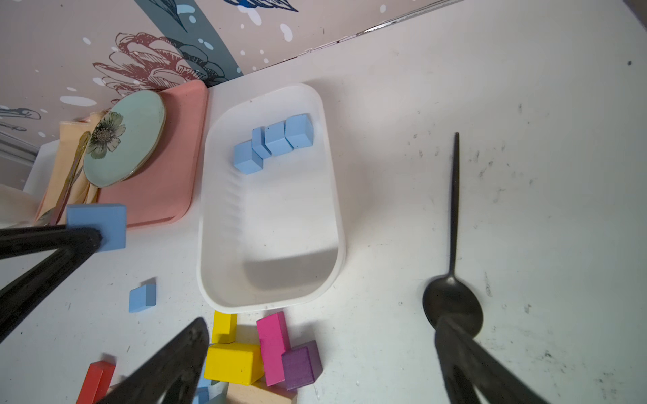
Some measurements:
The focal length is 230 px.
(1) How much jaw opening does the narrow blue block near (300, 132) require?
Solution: About 3.8 centimetres
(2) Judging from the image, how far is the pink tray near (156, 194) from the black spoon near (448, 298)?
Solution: About 45.0 centimetres
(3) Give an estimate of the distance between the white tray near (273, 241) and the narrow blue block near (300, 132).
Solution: About 13.9 centimetres
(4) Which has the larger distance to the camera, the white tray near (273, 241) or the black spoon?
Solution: The white tray
